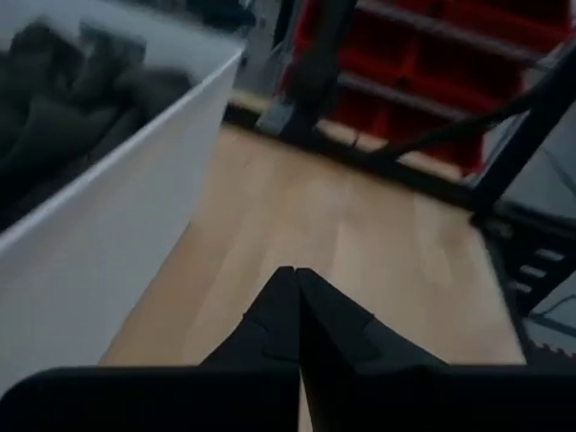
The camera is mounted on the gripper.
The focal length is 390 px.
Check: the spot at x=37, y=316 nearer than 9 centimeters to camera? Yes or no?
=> No
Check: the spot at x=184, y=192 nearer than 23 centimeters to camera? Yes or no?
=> No
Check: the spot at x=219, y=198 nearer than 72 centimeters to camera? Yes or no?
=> Yes
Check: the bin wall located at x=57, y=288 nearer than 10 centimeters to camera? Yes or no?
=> No
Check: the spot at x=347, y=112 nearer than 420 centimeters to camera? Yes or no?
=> Yes
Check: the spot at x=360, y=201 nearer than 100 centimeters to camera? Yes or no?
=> Yes
